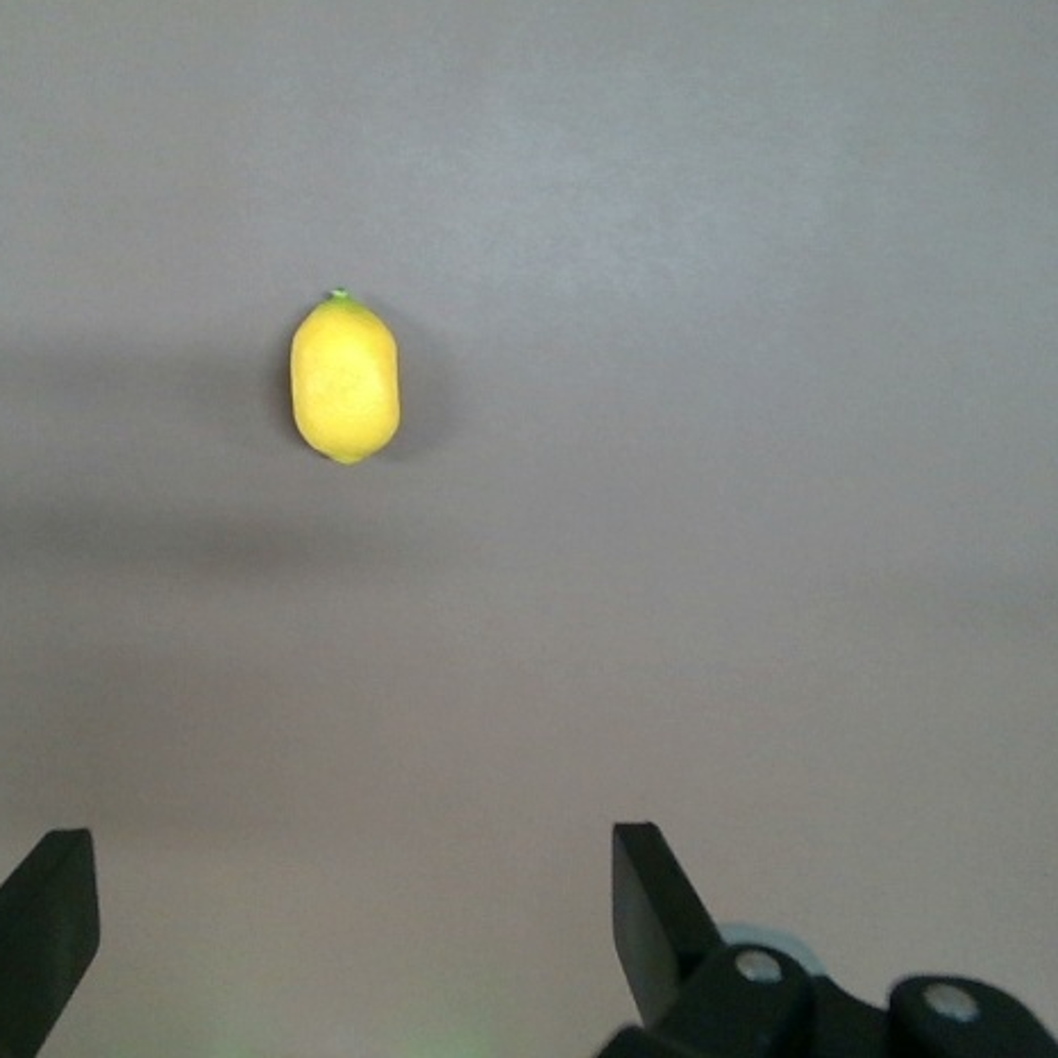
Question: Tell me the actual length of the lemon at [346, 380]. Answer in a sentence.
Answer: It's 9.2 cm long.

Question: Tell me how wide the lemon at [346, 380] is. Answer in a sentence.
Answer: I'd put it at 5.8 cm.

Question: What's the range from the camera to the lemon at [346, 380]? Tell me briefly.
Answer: Close to 45.5 cm.

